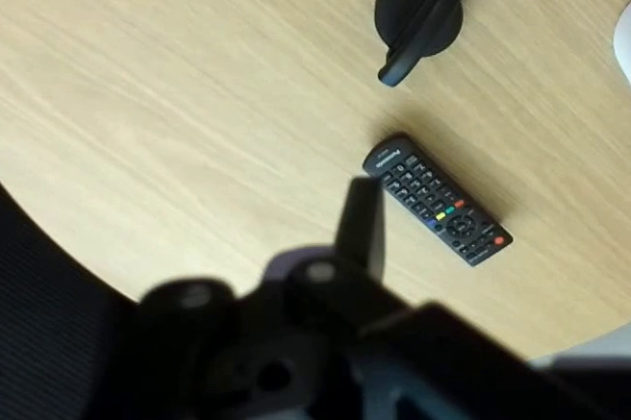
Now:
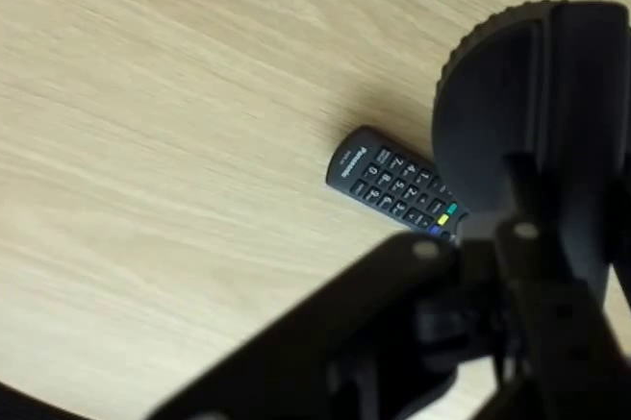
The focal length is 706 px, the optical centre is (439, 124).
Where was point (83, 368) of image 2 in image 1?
[129, 254]
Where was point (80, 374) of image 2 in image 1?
[125, 257]
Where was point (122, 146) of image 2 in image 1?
[216, 100]
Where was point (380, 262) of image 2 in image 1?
on the gripper
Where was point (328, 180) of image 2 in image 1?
[364, 165]
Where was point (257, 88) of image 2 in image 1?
[331, 85]
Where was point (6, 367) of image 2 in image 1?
[70, 238]
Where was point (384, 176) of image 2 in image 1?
[407, 174]
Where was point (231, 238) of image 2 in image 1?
[275, 187]
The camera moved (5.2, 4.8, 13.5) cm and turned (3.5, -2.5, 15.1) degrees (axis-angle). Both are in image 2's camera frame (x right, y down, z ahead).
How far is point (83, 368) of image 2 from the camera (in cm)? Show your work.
Match in image 1: (129, 254)
Lens distortion: small
Without the rotation = (129, 254) rotated by (-3.5, 2.5, -15.1) degrees = (210, 369)
Parallax in x = 210 - 83 = 127 px
Pixels from centre = 210 - 439 = -229 px
Depth = (focal length * move right - pixels from centre * move ahead) / parallax = (706 * 5.2 - (-229) * 13.5) / 127 = (3671.2 - (-3091.5)) / 127 = 6762.7 / 127 = 53.2 cm
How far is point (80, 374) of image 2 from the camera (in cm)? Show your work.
Match in image 1: (125, 257)
Lens distortion: small
Without the rotation = (125, 257) rotated by (-3.5, 2.5, -15.1) degrees = (207, 373)
Parallax in x = 207 - 80 = 127 px
Pixels from centre = 207 - 439 = -232 px
Depth = (focal length * move right - pixels from centre * move ahead) / parallax = (706 * 5.2 - (-232) * 13.5) / 127 = (3671.2 - (-3132)) / 127 = 6803.2 / 127 = 53.6 cm
